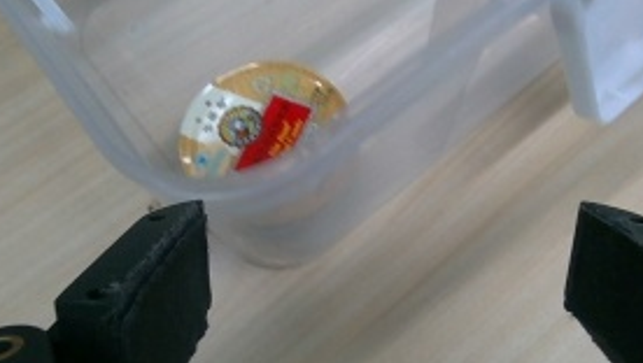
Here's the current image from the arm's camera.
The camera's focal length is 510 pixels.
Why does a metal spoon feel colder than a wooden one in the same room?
Metal conducts heat away from your hand faster than wood does.

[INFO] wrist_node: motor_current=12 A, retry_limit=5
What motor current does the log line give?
12 A

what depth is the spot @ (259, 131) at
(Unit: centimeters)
20.4 centimetres

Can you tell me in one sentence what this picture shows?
A clear plastic container with a round gold, white and red item in its corner sits on a pale wood-look surface, with two dark gripper jaws in the foreground.

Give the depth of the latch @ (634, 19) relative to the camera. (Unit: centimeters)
16.8 centimetres

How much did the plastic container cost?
The photo can't show its price.

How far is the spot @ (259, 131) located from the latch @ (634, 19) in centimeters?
14.0 centimetres

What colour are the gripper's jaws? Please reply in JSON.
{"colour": "black"}

